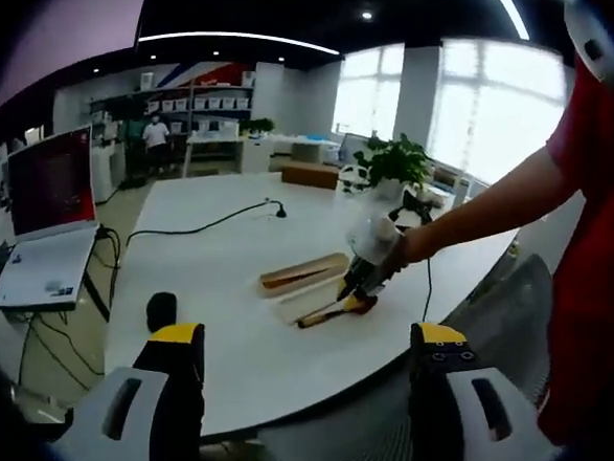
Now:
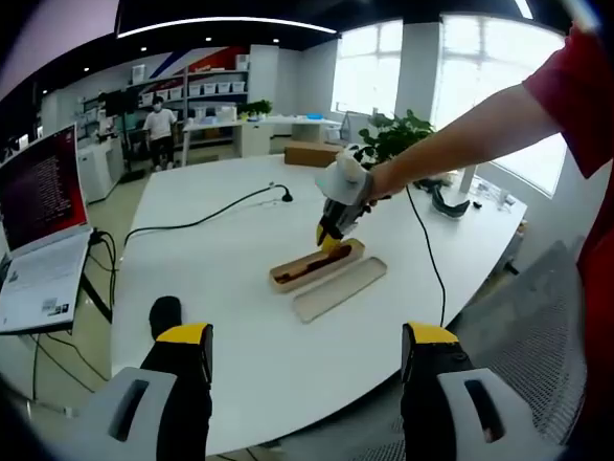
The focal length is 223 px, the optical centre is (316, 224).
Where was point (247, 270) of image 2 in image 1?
[239, 276]
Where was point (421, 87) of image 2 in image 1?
[419, 111]
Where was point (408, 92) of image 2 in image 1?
[406, 116]
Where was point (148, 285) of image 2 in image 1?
[146, 282]
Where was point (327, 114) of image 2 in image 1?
[328, 135]
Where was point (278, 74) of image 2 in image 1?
[282, 93]
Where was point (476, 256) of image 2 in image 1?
[460, 273]
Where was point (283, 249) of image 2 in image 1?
[274, 259]
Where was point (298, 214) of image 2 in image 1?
[290, 229]
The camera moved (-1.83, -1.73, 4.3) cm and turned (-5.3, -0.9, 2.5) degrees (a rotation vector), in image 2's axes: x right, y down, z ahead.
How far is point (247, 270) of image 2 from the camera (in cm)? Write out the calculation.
In image 1: (239, 276)
Lens distortion: small
Without the rotation = (239, 276) rotated by (5.3, 0.9, -2.5) degrees = (246, 258)
Parallax in y = 258 − 270 = -12 px
Pixels from centre = 258 − 224 = 34 px
Depth = (focal length × move down − pixels from centre × move ahead) ÷ parallax = (223 × (-1.73) − 34 × 4.3) ÷ (-12) = (-385.79 − 146.2) ÷ (-12) = -531.99 ÷ (-12) = 44.3 cm
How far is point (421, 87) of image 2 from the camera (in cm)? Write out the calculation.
In image 1: (419, 111)
Lens distortion: too large to triangulate
Estimated depth ≈ 235.3 cm
